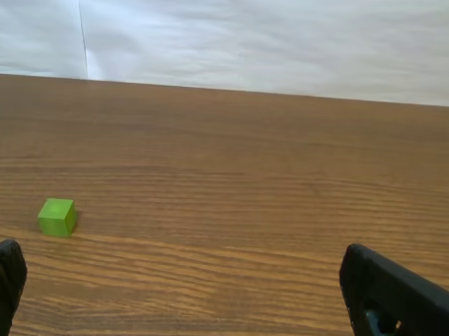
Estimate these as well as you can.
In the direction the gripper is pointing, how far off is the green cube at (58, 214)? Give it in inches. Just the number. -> 6.9
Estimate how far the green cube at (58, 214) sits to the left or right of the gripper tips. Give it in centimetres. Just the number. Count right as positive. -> -12.2
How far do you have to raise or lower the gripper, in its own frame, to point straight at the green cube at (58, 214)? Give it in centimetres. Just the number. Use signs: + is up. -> -11.9
